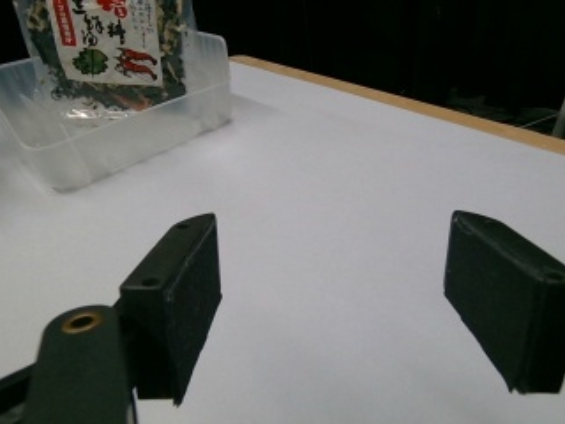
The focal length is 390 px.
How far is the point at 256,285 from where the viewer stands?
0.26 meters

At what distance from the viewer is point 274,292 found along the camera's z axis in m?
0.25

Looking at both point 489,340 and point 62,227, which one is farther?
point 62,227

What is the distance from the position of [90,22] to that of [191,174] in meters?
0.18

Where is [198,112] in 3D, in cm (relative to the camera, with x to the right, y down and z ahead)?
(-9.2, -11.1, 43.0)

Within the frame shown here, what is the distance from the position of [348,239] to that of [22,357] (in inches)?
8.59

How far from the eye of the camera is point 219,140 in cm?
43.4

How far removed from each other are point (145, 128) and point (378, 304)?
29.0cm

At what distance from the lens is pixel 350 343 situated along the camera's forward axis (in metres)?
0.21

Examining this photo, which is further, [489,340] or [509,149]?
[509,149]

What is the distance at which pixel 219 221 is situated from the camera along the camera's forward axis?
0.32m

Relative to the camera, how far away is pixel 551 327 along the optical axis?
6.5 centimetres

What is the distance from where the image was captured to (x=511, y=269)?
7.1cm

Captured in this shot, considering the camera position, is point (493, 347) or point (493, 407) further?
point (493, 407)

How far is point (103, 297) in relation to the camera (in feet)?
0.86

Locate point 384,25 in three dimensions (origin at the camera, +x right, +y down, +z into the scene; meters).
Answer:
(0.412, -0.755, 1.529)

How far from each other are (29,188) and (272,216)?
25.2cm
